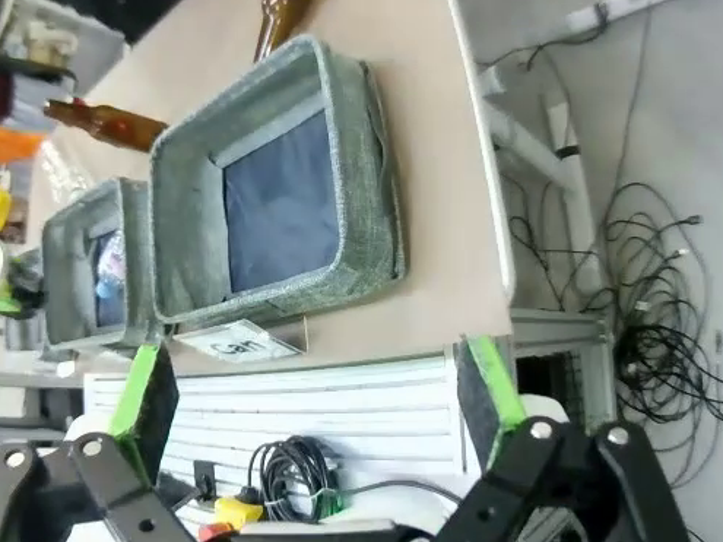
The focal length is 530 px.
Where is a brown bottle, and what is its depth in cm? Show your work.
Pixel: (120, 129)
Endpoints: (99, 139), (109, 105)
Size in the image = √((109 − 99)² + (139 − 105)²) = 35 px
Real size ≈ 5.1 cm
Distance = focal length × real size / size in the image = 530 × 5.1 / 35 = 77.2 cm
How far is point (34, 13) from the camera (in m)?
3.468
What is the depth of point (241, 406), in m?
0.775
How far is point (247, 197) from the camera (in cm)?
61.1
